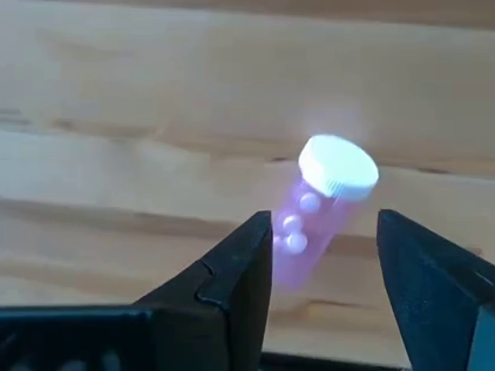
Looking through the camera, the magenta bottle at x=316, y=213 is about 0.151 m away.
